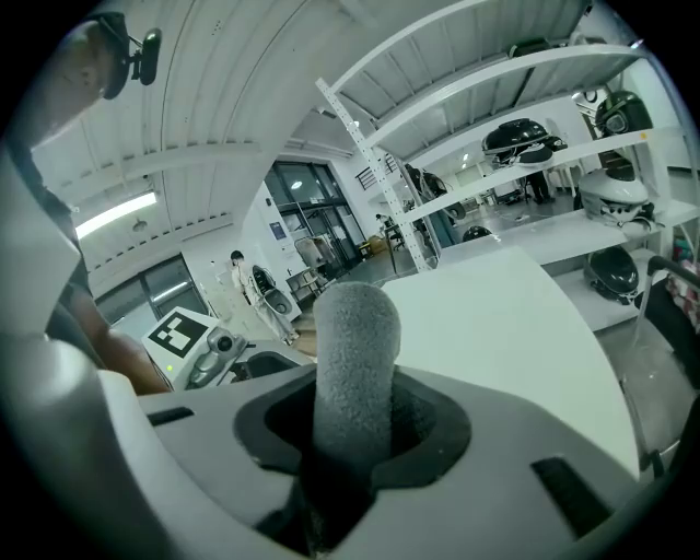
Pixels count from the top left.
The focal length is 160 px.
**The folded grey cloth at pixel [352, 366] or pixel [327, 149]: which one is farther away from the camera?**
pixel [327, 149]

**How far into the scene is pixel [469, 235], counting from the camera in m? Number only.**
1.24

**Who's farther from the camera here, pixel [253, 294] or pixel [293, 326]?**
pixel [293, 326]

**Please compare pixel [383, 244] and pixel [327, 299] and say which is nearer to the camera.**
pixel [327, 299]

**Determine the distance from the folded grey cloth at pixel [352, 366] to pixel [249, 255]. Use m. Number only.**
3.87

